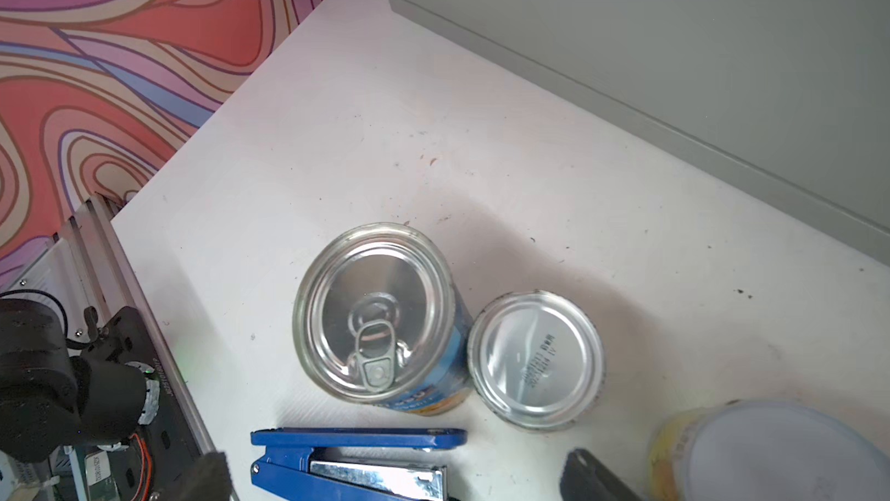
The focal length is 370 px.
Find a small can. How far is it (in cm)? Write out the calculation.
Location: (534, 359)
Edge pixels: (468, 360), (604, 360)
Apparent size = 604 - 468 = 136 px
True size: about 6.3 cm
Distance from the camera = focal length * true size / apparent size = 370 * 6.3 / 136 = 17.1 cm
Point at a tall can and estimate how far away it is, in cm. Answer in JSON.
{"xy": [373, 314], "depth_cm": 18.5}
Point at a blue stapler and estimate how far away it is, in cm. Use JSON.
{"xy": [357, 480], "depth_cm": 23.7}
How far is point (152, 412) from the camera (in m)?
0.32
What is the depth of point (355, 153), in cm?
37.5
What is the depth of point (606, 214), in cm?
27.1
